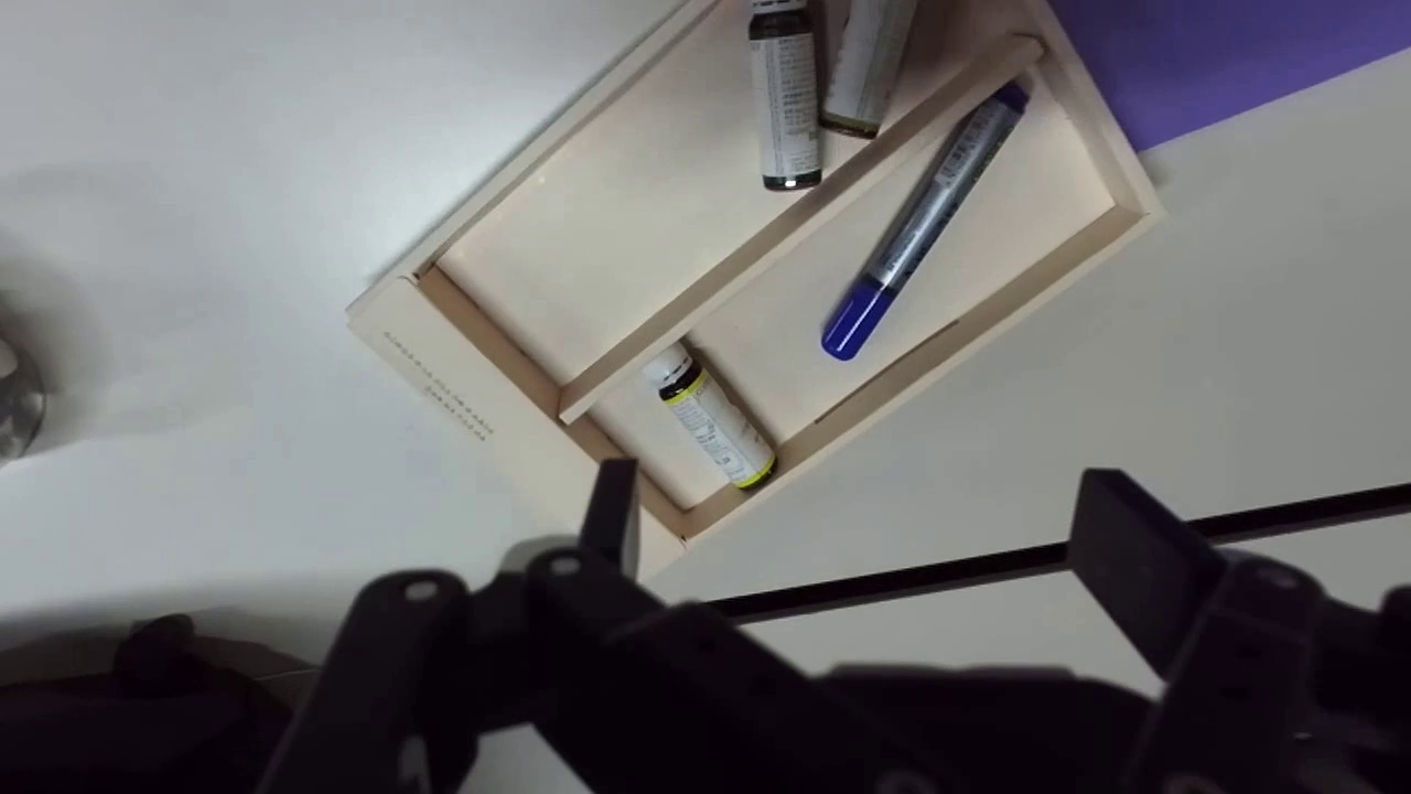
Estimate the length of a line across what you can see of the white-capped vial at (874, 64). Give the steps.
Actual span ≈ 2.3 cm
Endpoints: (837, 54), (898, 71)
Span in pixels = sqrt((898 - 837)^2 + (71 - 54)^2) = 63 px
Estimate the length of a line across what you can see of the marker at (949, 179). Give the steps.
Actual span ≈ 12.7 cm
Endpoints: (830, 353), (1015, 84)
Span in pixels = sqrt((1015 - 830)^2 + (353 - 84)^2) = 326 px
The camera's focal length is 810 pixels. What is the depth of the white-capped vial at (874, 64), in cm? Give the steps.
Depth = focal length * actual span / span in pixels = 810 * 2.3 / 63 = 29.6 cm
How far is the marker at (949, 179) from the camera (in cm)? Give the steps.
Depth = focal length * actual span / span in pixels = 810 * 12.7 / 326 = 31.6 cm
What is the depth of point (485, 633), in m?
0.11
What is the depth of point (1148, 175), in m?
0.34
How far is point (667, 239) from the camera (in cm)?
34.6
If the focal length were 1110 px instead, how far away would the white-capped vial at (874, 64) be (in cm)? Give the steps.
Depth = focal length * actual span / span in pixels = 1110 * 2.3 / 63 = 40.5 cm
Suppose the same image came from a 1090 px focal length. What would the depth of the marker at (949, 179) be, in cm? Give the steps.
Depth = focal length * actual span / span in pixels = 1090 * 12.7 / 326 = 42.5 cm
